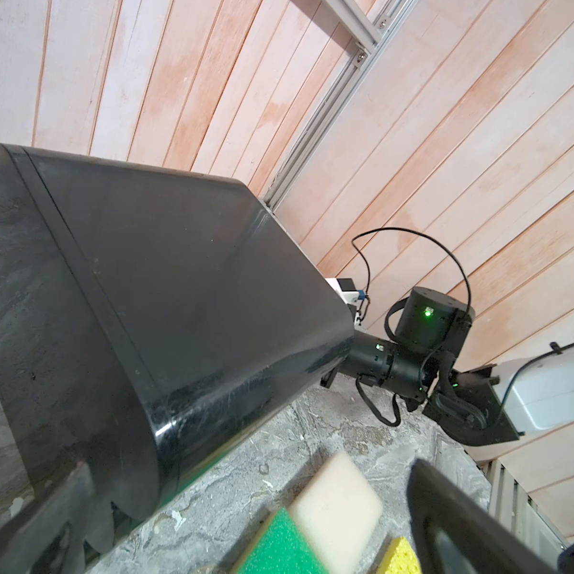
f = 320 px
> Suppose the green sponge at pixel (277, 551) and the yellow sponge at pixel (398, 553) swapped positions. From the camera's view, which side of the green sponge at pixel (277, 551) would the yellow sponge at pixel (398, 553) sit on, right or left?
Left.
> So that the arms' paths don't cross, which object should the right-hand arm in the image handle, the green sponge at pixel (277, 551) or the yellow sponge at pixel (398, 553)?
The yellow sponge.
